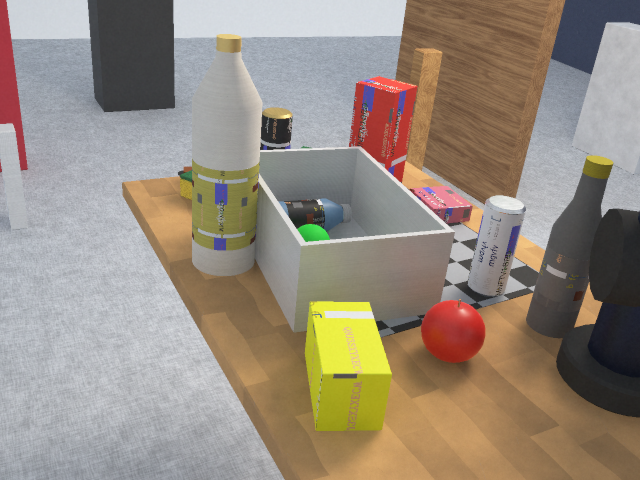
What is the depth value of the bottle at (317, 212)? (Unit: cm) Digits only.
99.6

Say whether the box at (383, 121) is located less than 60 centimetres from the camera that shot this. True or false?
false

Estimate the distance from the camera to point (380, 282). (Unit: cm) Digits only.
80.4

how far the bottle at (317, 212) from the box at (383, 121)
(Unit: cm) Digits only.
19.6

